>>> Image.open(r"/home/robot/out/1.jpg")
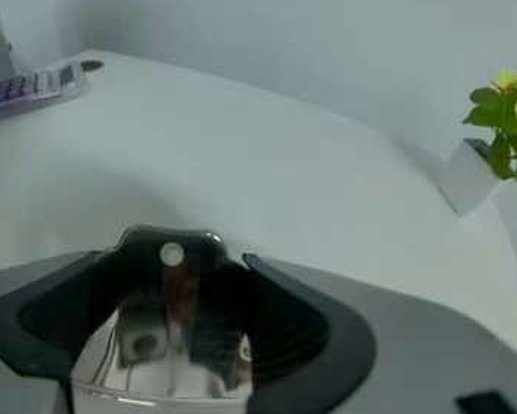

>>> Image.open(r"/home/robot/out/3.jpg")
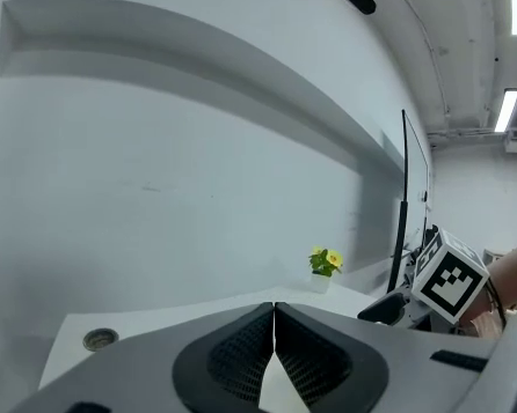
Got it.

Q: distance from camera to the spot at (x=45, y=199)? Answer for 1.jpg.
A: 12.5 cm
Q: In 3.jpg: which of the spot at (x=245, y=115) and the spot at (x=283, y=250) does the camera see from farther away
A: the spot at (x=283, y=250)
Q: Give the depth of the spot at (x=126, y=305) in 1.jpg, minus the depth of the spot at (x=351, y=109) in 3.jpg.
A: -64.4 cm
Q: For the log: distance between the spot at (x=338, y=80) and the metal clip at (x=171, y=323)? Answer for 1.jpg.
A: 45.4 cm
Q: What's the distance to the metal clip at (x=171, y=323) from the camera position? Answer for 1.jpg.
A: 10.0 cm
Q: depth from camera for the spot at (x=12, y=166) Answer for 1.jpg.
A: 12.4 cm
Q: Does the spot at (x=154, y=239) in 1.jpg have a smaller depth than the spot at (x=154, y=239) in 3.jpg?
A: yes
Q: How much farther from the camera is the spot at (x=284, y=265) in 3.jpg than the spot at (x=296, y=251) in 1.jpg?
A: 55.9 cm
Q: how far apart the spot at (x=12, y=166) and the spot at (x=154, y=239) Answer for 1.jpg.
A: 18.5 cm
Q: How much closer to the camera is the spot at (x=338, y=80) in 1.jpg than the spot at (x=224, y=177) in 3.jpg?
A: 17.7 cm
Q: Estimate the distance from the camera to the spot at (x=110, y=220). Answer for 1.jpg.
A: 13.9 cm
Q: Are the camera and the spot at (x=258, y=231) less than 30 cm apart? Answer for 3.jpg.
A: no
